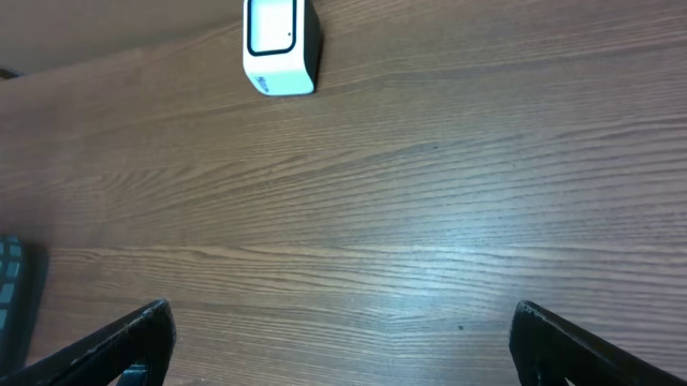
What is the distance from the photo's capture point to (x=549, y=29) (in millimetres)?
397

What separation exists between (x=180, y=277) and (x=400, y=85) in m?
0.389

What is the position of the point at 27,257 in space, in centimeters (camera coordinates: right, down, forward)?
(-49.2, 10.5, 54.2)

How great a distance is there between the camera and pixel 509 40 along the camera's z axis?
40.9cm

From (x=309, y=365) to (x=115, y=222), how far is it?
383 mm

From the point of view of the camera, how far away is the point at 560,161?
355 millimetres

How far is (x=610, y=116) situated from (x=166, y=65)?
0.646 metres

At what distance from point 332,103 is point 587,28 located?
0.305 m

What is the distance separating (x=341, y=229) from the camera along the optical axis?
16.29 inches

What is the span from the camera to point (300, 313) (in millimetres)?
404

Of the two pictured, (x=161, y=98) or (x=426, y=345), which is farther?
(x=161, y=98)

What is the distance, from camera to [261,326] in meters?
0.415

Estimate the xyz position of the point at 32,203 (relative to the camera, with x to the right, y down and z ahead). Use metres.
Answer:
(-0.557, 0.022, 0.625)

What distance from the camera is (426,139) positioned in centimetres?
40.9

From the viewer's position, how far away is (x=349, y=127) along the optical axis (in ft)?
1.472

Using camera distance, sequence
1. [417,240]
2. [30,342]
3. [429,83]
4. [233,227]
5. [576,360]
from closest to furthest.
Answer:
[576,360] < [417,240] < [429,83] < [233,227] < [30,342]

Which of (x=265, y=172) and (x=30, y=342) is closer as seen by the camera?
(x=265, y=172)
